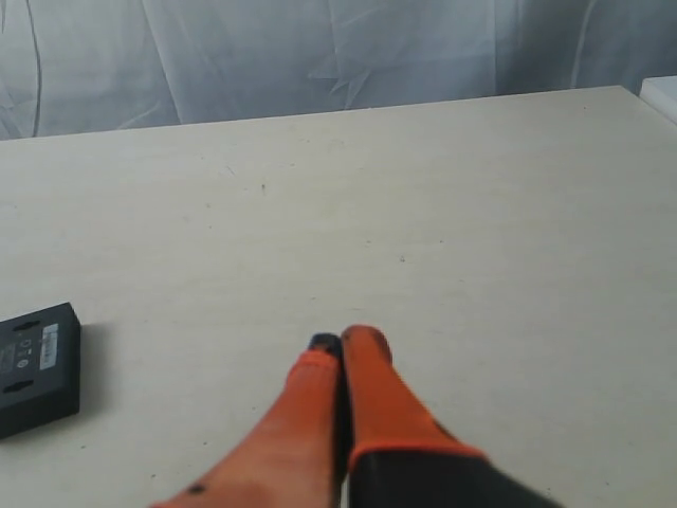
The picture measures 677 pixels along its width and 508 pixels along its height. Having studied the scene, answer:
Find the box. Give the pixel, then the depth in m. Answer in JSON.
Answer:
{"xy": [36, 368], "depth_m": 0.324}

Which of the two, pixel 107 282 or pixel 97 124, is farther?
pixel 97 124

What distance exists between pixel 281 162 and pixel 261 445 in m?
0.518

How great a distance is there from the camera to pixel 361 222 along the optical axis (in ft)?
1.536

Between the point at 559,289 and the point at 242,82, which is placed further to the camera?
the point at 242,82

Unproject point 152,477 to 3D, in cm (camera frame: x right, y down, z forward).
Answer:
(-10.0, 13.3, 28.6)

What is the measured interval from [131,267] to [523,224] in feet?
1.093

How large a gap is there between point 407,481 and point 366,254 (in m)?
0.367

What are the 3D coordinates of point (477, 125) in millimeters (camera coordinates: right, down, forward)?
(164, -124, 610)

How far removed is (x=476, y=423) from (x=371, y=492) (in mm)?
258

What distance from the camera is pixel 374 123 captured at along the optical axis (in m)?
0.643

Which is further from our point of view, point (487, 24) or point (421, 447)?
point (487, 24)

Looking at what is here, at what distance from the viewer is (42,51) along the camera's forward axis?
0.767m

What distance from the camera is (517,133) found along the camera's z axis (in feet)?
1.914

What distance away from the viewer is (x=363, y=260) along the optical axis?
42.3cm

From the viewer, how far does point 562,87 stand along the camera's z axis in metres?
0.770

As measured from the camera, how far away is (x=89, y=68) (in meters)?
0.777

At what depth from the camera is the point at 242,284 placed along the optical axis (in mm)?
412
